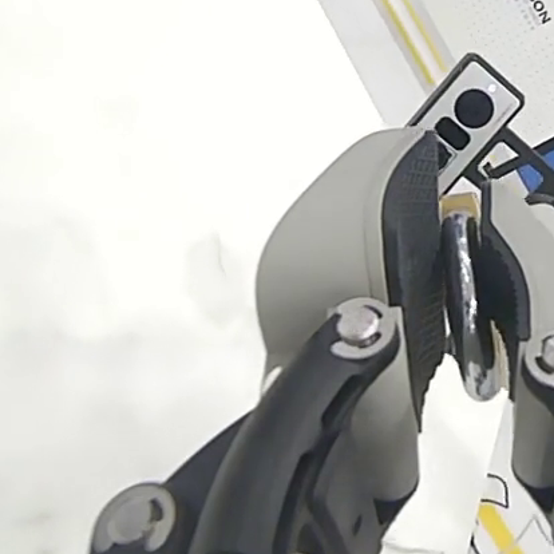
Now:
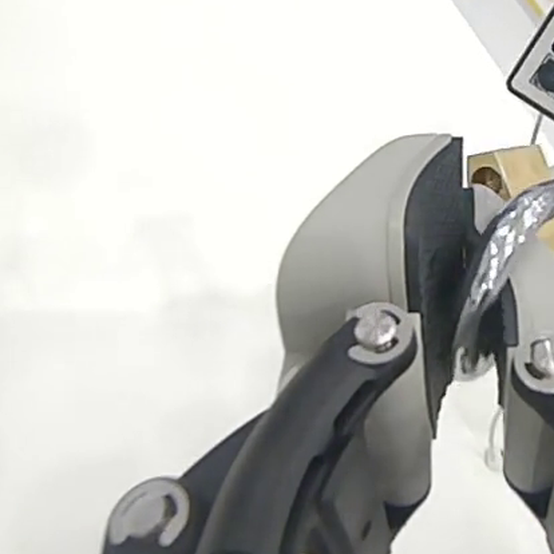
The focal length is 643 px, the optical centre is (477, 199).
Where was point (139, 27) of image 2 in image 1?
[16, 34]
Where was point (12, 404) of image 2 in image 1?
out of view
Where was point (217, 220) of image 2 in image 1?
[79, 248]
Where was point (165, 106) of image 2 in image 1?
[34, 121]
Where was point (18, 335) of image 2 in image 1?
out of view
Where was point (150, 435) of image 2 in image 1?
out of view
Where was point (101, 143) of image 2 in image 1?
out of view
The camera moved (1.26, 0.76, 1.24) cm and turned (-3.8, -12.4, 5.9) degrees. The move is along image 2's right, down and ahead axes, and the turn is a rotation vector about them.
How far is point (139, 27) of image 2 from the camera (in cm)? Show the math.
Same point in image 1: (16, 34)
Lens distortion: too large to triangulate
Depth ≈ 34.1 cm
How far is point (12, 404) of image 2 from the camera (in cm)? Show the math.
Same point in image 1: out of view, so can't triangulate
Depth ≈ 21.7 cm
